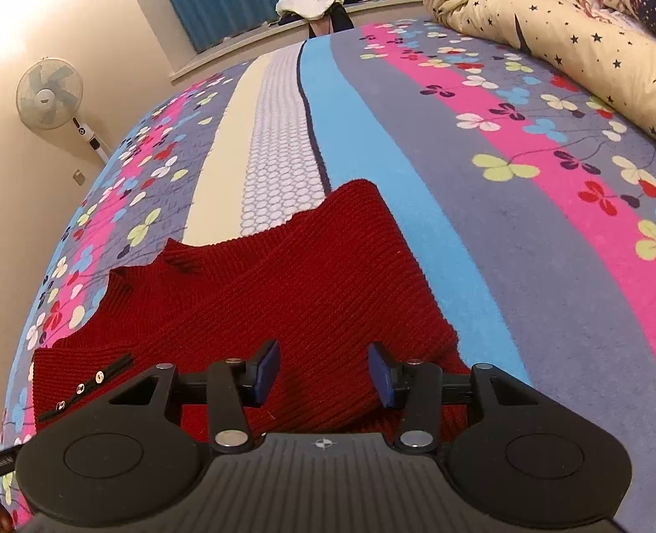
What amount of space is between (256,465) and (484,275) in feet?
0.745

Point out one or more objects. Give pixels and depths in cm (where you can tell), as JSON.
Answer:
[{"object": "cream star-print duvet", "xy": [580, 47]}, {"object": "striped flowered bed cover", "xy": [517, 194], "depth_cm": 27.1}, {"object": "standing fan", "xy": [51, 97]}]

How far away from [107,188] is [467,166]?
0.785 meters

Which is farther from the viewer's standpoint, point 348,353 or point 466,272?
point 466,272

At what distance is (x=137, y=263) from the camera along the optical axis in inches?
14.79

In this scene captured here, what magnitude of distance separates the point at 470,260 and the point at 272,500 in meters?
0.240

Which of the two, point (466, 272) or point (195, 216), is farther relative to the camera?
point (195, 216)

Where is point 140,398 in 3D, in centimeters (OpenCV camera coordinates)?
(-5.3, 3.7, 7.2)

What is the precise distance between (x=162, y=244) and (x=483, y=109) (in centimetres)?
50.7

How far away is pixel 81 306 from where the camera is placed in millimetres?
364

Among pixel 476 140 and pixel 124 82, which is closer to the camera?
pixel 476 140

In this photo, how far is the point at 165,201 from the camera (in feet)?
1.510

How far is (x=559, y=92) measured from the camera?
40.3 cm

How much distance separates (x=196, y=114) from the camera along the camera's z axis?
0.737 meters

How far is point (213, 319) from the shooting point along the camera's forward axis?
207 millimetres

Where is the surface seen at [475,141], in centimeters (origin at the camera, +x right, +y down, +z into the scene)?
(18.7, -15.9, 34.5)

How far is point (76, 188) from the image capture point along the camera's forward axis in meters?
1.398

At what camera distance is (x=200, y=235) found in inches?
14.42
